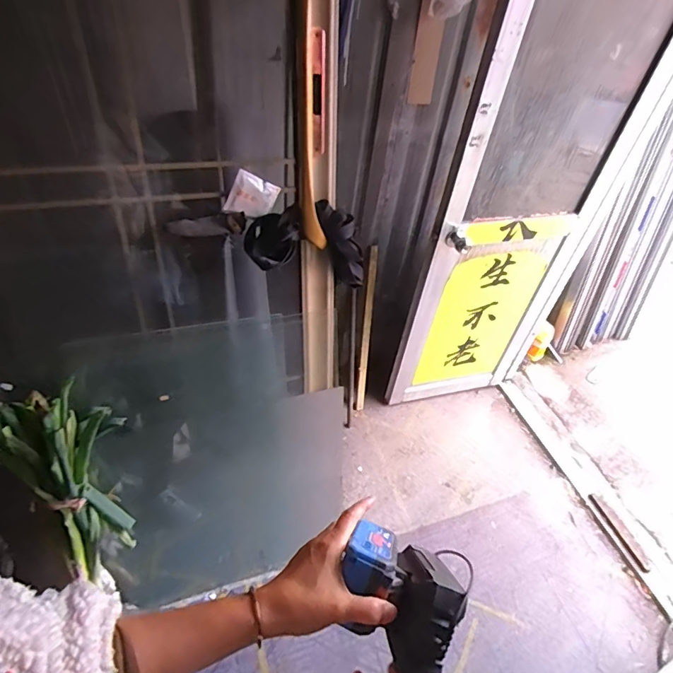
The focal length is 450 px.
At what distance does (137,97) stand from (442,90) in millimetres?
806

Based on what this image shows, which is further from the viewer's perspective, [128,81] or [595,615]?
[595,615]

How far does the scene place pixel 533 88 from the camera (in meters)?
1.076

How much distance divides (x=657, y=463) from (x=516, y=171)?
1559 millimetres

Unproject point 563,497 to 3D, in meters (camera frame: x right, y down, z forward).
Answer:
(0.877, 0.621, 1.720)

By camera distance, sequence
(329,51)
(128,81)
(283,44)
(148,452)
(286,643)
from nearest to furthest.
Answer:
(329,51), (128,81), (283,44), (286,643), (148,452)

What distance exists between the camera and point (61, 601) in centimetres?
37.8

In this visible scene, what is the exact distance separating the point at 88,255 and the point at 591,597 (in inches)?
73.19

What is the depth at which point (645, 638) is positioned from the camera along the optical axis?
1418mm

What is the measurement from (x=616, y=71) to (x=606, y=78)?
0.99 inches

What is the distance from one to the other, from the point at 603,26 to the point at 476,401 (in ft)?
4.651

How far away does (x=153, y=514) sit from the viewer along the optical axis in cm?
179.4

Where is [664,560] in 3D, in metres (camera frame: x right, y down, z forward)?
(1.171, 0.801, 1.590)

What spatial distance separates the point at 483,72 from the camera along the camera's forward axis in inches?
39.74

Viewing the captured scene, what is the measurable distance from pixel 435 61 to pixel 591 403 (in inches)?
67.63

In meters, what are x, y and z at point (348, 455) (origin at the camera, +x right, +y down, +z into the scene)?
(0.048, 0.467, 1.748)

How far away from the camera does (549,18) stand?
961 mm

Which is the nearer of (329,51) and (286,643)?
(329,51)

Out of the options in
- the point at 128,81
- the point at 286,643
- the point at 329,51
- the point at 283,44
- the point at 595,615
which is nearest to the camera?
the point at 329,51

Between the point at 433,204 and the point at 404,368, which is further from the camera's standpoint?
the point at 404,368

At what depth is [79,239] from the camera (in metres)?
1.036

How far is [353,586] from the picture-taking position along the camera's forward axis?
1.426 feet

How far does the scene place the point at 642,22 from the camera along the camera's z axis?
3.426ft
